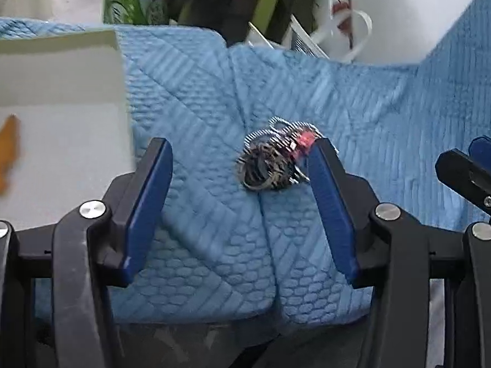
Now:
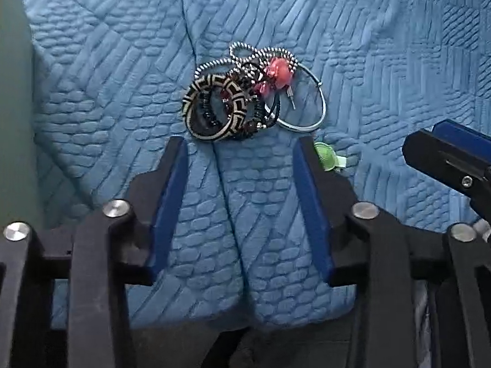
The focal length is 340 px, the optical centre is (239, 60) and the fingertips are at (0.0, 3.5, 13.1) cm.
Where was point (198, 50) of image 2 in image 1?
[248, 124]
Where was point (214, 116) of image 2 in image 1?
[260, 173]
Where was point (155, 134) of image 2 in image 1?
[217, 184]
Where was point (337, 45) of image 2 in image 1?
[352, 120]
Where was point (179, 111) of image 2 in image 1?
[234, 168]
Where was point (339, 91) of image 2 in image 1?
[352, 157]
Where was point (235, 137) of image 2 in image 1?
[275, 188]
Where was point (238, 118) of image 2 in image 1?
[278, 175]
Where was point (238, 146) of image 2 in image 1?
[276, 194]
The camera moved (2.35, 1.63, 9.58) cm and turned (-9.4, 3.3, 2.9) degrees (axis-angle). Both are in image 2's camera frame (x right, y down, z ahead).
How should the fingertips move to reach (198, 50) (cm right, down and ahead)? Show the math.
Match in image 1: (248, 124)
Lens distortion: small
Without the rotation = (248, 124) rotated by (9.4, -3.3, -2.9) degrees = (230, 67)
Disparity in x = 230 − 198 = 32 px
Pixels from centre = 230 − 239 = -9 px
Depth = (focal length × move right − pixels from centre × move ahead) / disparity = (340 × 2.35 − (-9) × 9.58) / 32 = (799 − (-86.22)) / 32 = 885.22 / 32 = 27.7 cm
Right of the camera = (x − centre x) × depth / focal length = (198 − 239) × 27.7 / 340 = -3.3 cm
Down from the camera = (y − centre y) × depth / focal length = (50 − 60) × 27.7 / 340 = -0.8 cm
From the fingertips = (right, down, depth) − fingertips = (-3.3, -0.8, 27.7) − (0.0, 3.5, 13.1) = (-3.3, -4.3, 14.6) cm
Between the fingers? no
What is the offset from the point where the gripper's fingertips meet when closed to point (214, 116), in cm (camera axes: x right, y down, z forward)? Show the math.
Match in image 1: (260, 173)
Lens distortion: small
Without the rotation = (260, 173) rotated by (9.4, -3.3, -2.9) degrees = (244, 113)
Disparity in x = 244 − 214 = 30 px
Pixels from centre = 244 − 239 = 5 px
Depth = (focal length × move right − pixels from centre × move ahead) / disparity = (340 × 2.35 − 5 × 9.58) / 30 = (799 − 47.9) / 30 = 751.1 / 30 = 25.0 cm
Right of the camera = (x − centre x) × depth / focal length = (214 − 239) × 25.0 / 340 = -1.8 cm
Down from the camera = (y − centre y) × depth / focal length = (116 − 60) × 25.0 / 340 = 4.1 cm
From the fingertips = (right, down, depth) − fingertips = (-1.8, 4.1, 25.0) − (0.0, 3.5, 13.1) = (-1.8, 0.6, 11.9) cm
Between the fingers? no
